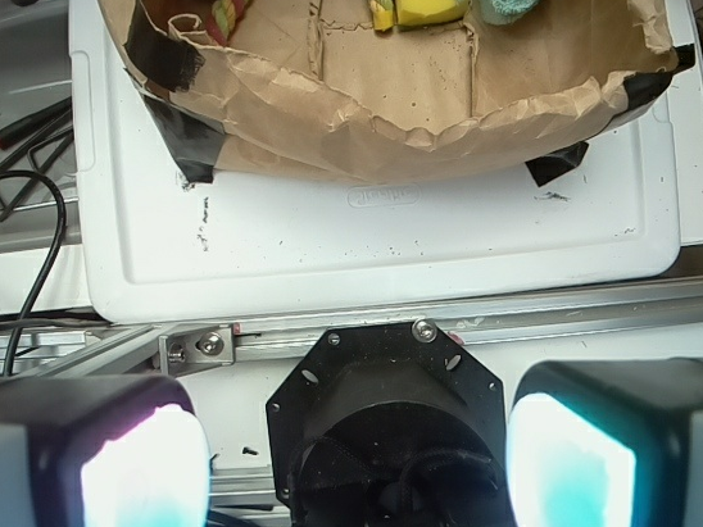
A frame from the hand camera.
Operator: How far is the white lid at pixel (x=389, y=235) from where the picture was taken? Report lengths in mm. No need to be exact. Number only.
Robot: 305
